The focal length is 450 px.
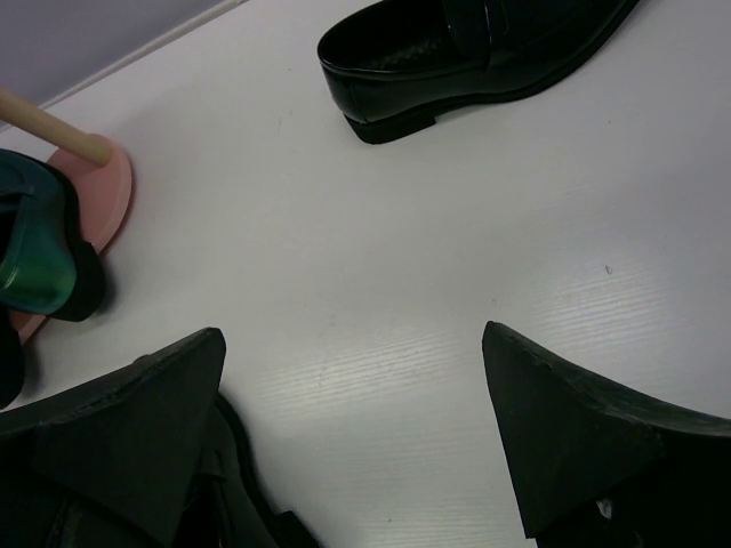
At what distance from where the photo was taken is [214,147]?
53.9 centimetres

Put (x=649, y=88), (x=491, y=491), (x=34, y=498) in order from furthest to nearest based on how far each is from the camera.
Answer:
(x=649, y=88) > (x=491, y=491) > (x=34, y=498)

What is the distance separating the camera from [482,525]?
0.34 m

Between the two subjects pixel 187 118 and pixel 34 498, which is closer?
pixel 34 498

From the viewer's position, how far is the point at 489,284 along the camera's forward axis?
1.258ft

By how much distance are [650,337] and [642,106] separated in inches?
7.50

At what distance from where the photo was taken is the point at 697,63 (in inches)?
14.23

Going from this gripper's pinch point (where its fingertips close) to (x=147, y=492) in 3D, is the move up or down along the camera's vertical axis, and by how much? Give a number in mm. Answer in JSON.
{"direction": "down", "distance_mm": 28}

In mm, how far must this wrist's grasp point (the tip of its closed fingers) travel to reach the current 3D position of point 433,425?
255

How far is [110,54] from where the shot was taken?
662mm

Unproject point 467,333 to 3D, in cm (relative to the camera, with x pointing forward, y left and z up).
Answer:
(38.1, -8.4, -4.8)

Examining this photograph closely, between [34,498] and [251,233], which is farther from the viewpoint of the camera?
[251,233]

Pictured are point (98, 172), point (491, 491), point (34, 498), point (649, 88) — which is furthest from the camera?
point (98, 172)

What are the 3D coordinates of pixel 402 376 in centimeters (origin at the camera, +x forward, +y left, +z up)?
(39.3, -3.0, -8.6)

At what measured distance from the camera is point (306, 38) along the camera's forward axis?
1.722 feet

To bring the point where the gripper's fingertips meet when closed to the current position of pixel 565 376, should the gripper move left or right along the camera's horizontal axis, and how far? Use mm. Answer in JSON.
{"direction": "right", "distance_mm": 47}

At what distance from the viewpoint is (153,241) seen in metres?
0.54

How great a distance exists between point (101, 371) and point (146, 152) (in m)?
0.28

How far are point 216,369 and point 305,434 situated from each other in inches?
11.81

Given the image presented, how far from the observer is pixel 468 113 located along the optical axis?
1.398 ft

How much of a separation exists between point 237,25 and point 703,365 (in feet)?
2.02

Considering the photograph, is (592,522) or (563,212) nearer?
(592,522)

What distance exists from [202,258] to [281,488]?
0.26 m

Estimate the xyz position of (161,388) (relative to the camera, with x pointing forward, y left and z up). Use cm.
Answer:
(10.4, 4.8, -2.6)

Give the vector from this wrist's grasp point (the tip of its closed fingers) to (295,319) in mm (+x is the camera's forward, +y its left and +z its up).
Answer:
(296, 66, -22)

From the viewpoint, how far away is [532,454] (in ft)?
0.35

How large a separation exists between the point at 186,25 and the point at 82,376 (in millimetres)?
483
